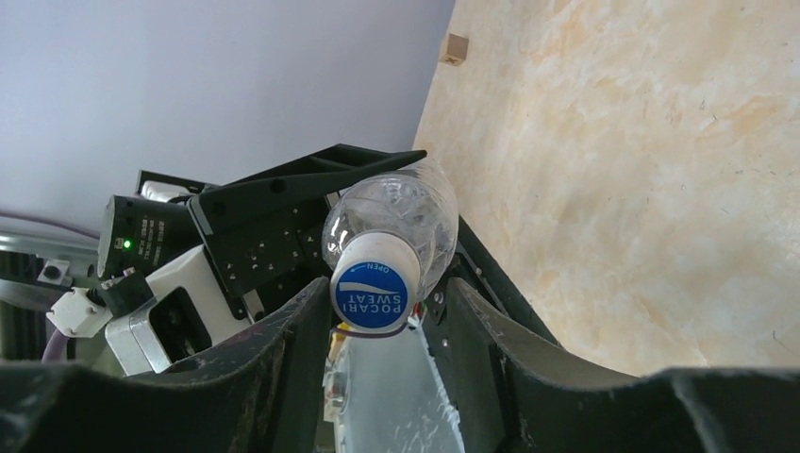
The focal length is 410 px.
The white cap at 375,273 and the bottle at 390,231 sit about 1.0 inches from each other.
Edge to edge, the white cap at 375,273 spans 1.2 inches.
